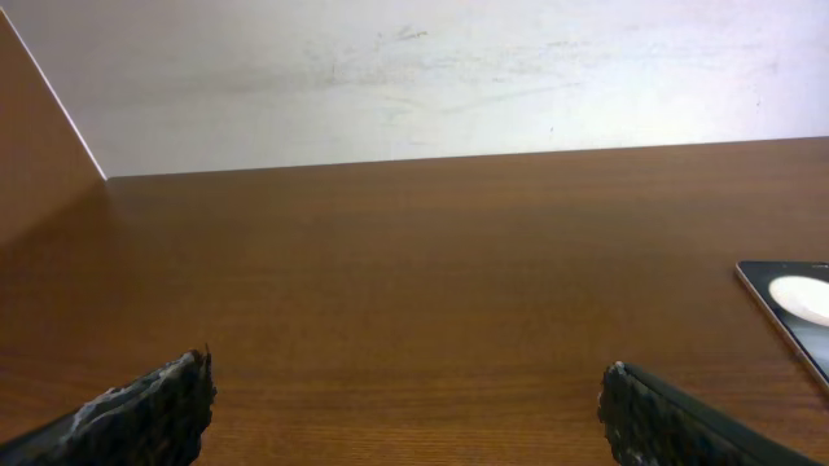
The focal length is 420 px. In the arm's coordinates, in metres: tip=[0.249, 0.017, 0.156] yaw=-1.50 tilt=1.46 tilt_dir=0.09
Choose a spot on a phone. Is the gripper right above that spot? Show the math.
Phone: pixel (786, 285)
Going straight down, the gripper lands: below the image
Offset right in the image ~ 0.283 m
Offset up in the image ~ 0.200 m
Image right, in the arm's axes = (cos(yaw), sin(yaw)) = (cos(-1.50), sin(-1.50)) = (0.071, -0.997)
Image up, in the arm's axes = (-sin(yaw), cos(yaw)) = (0.997, 0.071)
Move = offset right * image right + offset up * image up = 0.283 * (0.071, -0.997) + 0.200 * (0.997, 0.071) = (0.219, -0.268) m
New position = tip + move = (0.249, 0.017) + (0.219, -0.268) = (0.468, -0.251) m
Distance to move = sqrt(0.219**2 + (-0.268)**2) = 0.346 m
Lined up (within 0.02 m)? 0.346 >= 0.02, so no
